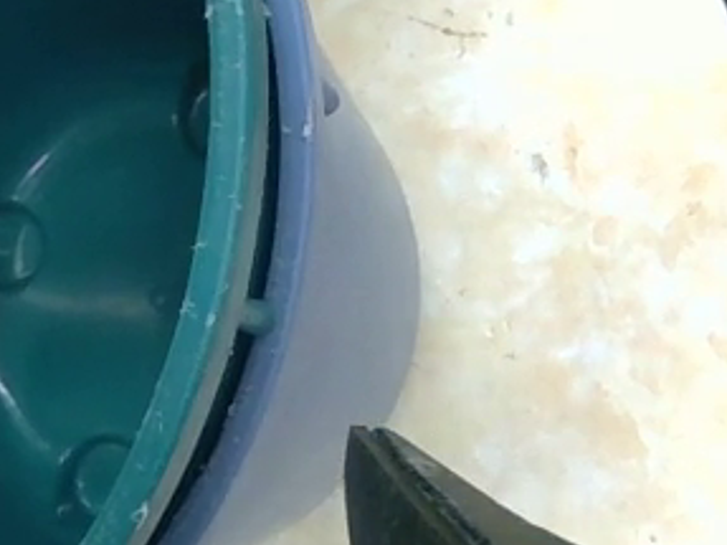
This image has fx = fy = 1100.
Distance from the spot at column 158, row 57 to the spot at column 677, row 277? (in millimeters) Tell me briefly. They're about 215 mm apart.
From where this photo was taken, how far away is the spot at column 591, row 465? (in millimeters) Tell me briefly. The camera is 439 mm from the spot at column 591, row 465.
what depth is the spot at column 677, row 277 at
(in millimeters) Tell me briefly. It's roughly 441 mm from the lens.
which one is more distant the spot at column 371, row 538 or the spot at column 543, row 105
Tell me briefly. The spot at column 543, row 105 is the farther one.
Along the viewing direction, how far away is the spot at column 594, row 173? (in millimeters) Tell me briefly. Depth: 452 mm.
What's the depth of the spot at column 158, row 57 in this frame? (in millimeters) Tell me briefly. About 440 mm.
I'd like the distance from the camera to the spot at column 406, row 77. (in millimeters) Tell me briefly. 472 mm.
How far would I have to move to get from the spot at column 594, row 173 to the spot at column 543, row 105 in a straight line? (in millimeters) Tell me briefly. Estimated: 34 mm.
